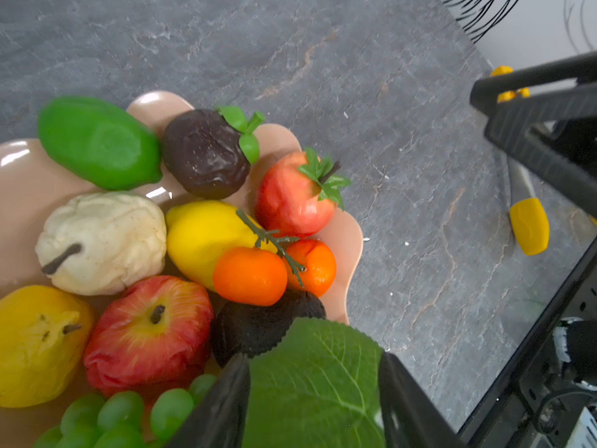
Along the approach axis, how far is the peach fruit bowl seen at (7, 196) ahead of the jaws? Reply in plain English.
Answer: The approach depth from the fingertips to the peach fruit bowl seen at (7, 196) is about 9.3 cm.
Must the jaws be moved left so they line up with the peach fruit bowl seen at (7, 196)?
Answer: Yes
